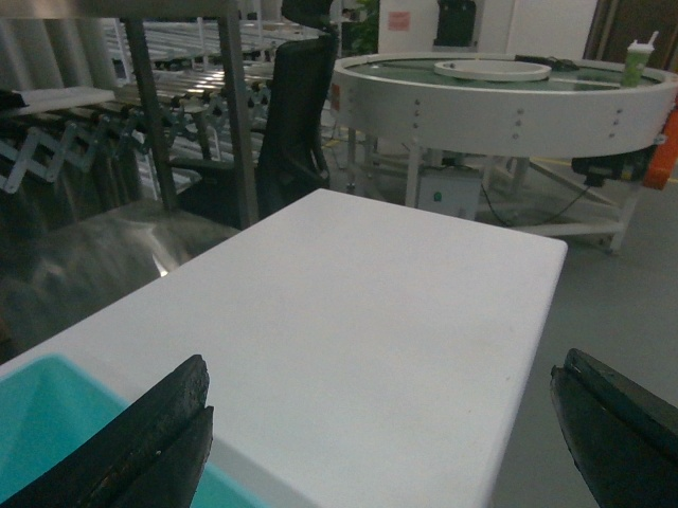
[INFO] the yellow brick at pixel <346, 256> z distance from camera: Not found.
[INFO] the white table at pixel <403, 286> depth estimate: 58.7 cm.
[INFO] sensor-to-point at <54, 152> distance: 132.6 cm.
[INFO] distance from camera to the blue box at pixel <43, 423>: 32.4 cm.
